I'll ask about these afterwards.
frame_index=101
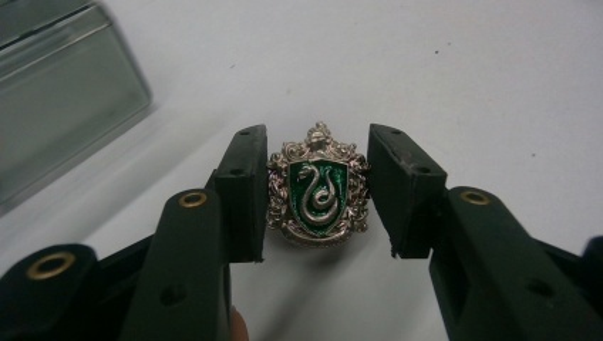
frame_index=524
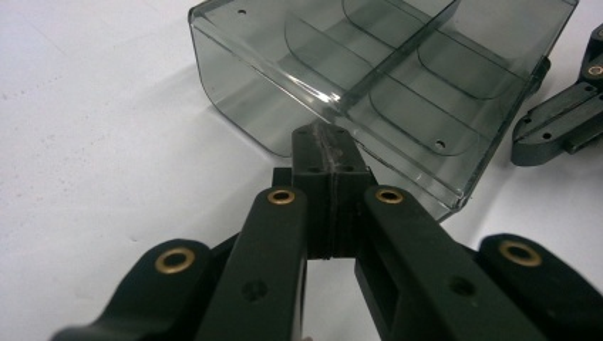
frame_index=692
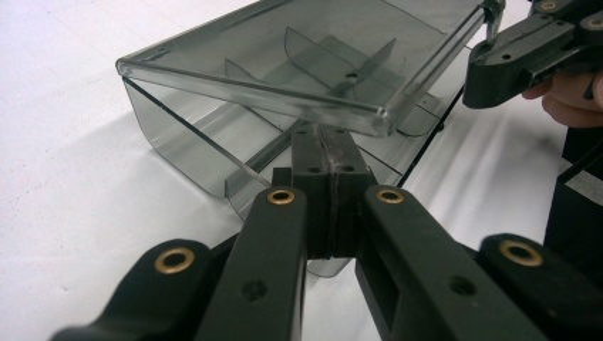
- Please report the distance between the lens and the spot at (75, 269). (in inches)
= 5.0
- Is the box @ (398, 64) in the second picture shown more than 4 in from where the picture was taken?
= yes
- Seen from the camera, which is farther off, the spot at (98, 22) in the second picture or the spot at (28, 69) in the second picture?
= spot at (98, 22) in the second picture
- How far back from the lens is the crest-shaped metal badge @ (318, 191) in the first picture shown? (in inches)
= 3.6
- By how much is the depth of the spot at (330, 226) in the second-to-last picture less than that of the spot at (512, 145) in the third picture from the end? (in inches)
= 1.9
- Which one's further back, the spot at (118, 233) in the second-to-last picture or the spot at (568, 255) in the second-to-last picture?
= spot at (568, 255) in the second-to-last picture
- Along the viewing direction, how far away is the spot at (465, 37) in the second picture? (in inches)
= 9.1
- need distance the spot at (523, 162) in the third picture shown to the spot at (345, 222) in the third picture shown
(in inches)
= 8.1
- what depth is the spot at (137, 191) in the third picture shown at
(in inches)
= 6.0
